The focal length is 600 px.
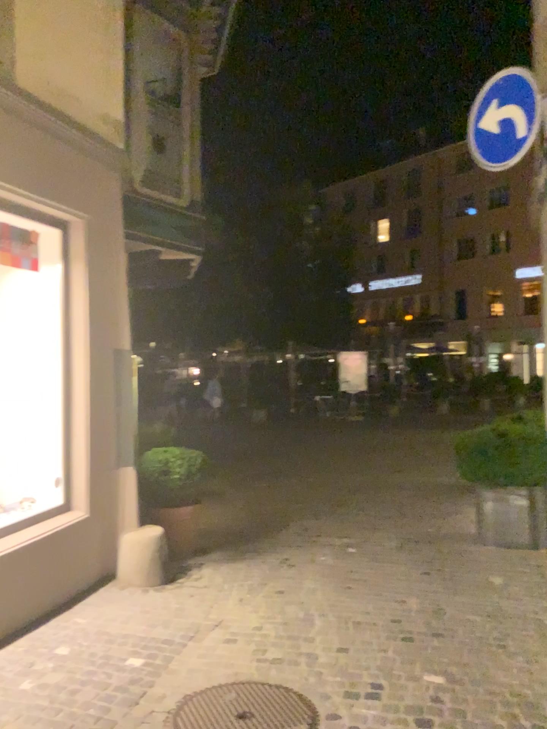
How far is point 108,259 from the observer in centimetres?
477

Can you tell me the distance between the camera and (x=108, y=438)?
16.0ft

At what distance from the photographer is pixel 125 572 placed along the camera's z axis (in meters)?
4.67

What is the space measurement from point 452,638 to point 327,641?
77 cm

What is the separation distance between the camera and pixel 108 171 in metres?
4.69

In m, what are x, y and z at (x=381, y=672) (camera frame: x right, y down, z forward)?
(0.60, 1.72, 3.27)

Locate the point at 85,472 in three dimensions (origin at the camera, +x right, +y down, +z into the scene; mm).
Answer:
(-1452, 903, 4664)

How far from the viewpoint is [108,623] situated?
3975mm

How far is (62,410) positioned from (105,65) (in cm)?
271

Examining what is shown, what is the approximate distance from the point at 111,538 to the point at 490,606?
2911 millimetres

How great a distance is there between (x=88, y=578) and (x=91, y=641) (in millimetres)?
873

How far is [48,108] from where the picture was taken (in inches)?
158

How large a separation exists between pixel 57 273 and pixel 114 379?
947 mm

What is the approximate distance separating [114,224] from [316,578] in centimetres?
325

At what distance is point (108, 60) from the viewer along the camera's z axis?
4.73 metres

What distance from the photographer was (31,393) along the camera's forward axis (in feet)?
15.5

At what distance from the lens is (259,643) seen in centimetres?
369

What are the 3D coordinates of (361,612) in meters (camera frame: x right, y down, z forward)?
(0.61, 1.76, 4.12)
